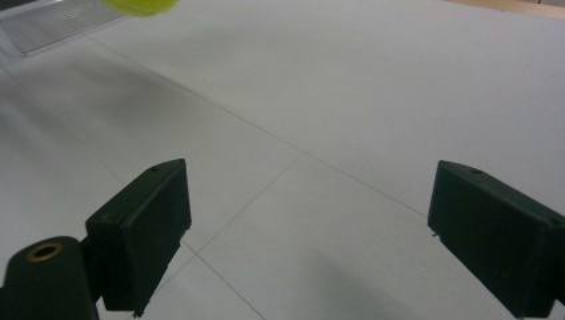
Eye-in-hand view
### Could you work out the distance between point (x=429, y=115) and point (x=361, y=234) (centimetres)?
approx. 11.5 cm

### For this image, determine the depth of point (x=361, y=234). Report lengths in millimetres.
approx. 155 mm

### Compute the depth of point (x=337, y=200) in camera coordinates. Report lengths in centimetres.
approx. 17.0 cm

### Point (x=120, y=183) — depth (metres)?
approx. 0.191 m

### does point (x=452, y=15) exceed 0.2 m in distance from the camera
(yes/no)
yes

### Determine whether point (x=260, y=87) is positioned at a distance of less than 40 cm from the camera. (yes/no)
yes

